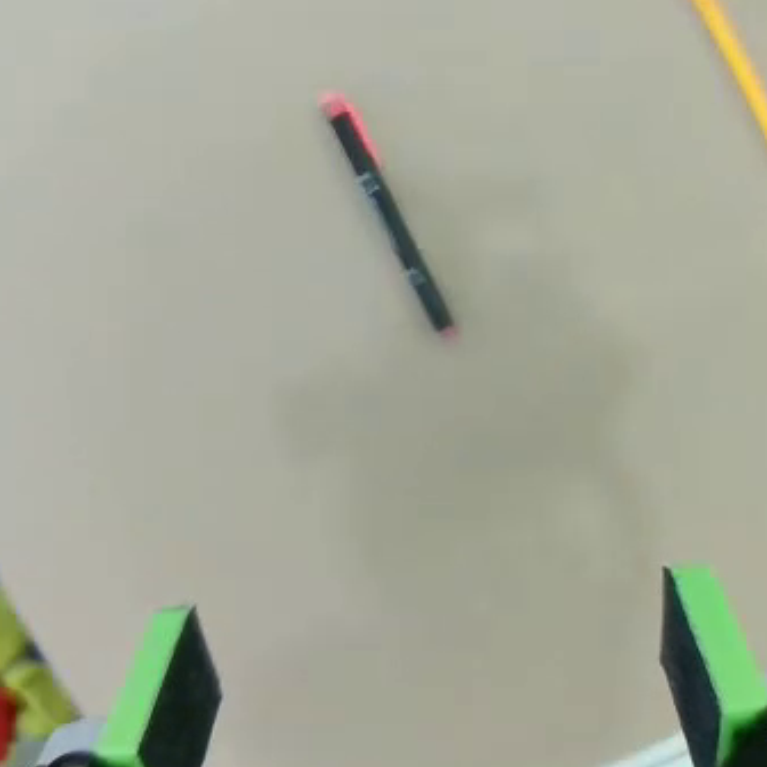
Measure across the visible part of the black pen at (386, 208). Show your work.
True span: about 13.8 cm
Edge pixels: (331, 93), (448, 336)
Span in pixels = sqrt((448 - 331)^2 + (336 - 93)^2) = 270 px
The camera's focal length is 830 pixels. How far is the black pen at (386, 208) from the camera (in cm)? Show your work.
Depth = focal length * true span / span in pixels = 830 * 13.8 / 270 = 42.4 cm
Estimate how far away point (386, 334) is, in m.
0.423
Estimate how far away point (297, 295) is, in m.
0.425
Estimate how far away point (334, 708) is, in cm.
45.0
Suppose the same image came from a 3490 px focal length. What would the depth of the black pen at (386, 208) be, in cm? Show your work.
Depth = focal length * true span / span in pixels = 3490 * 13.8 / 270 = 178.4 cm
